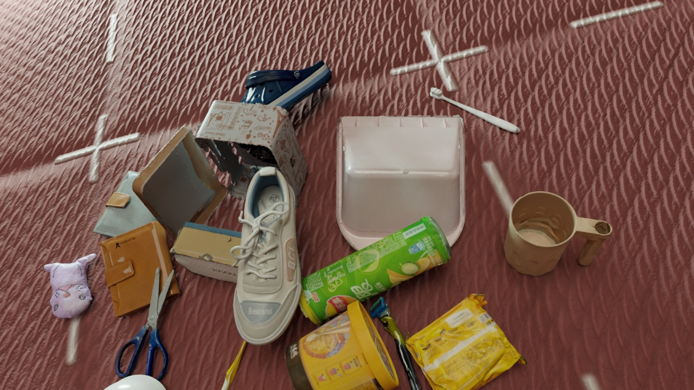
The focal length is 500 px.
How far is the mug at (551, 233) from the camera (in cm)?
68.9
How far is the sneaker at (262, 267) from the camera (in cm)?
66.4
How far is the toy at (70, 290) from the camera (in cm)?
80.7
